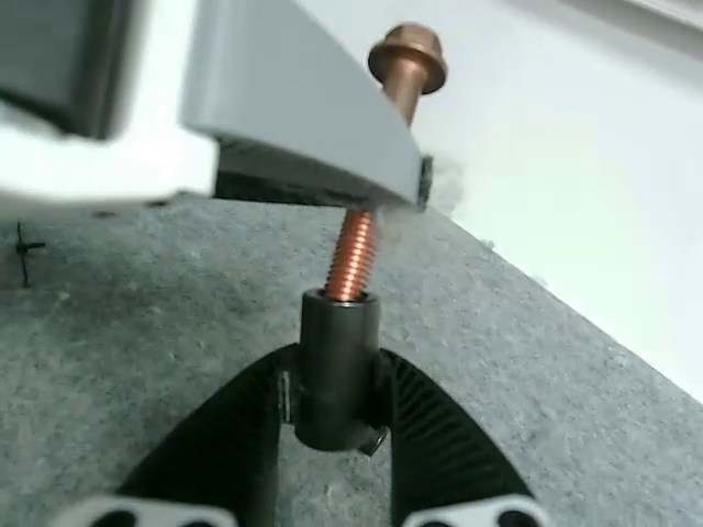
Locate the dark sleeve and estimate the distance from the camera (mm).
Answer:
(338,363), 112 mm

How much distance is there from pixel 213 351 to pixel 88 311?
0.218 ft

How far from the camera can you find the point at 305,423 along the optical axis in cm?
11.5

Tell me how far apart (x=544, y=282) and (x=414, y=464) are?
1.368 feet

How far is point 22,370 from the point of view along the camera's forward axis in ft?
0.714

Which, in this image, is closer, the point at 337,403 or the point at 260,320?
the point at 337,403

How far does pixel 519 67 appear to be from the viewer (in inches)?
18.01

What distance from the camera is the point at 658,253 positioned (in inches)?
16.04

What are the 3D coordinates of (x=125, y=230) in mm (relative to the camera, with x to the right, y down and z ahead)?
(-153, -22, 320)

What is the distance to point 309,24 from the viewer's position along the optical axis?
0.068 m

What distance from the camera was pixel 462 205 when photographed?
51.5 centimetres

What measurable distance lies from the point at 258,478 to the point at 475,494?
0.118 feet

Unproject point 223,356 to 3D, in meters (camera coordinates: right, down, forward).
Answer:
(-0.075, 0.049, 0.264)

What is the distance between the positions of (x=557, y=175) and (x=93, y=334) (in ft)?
1.270

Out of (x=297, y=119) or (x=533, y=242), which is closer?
(x=297, y=119)

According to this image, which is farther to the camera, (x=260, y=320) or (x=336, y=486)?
(x=260, y=320)

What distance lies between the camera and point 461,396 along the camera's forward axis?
12.03 inches

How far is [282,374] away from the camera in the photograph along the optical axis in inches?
4.40
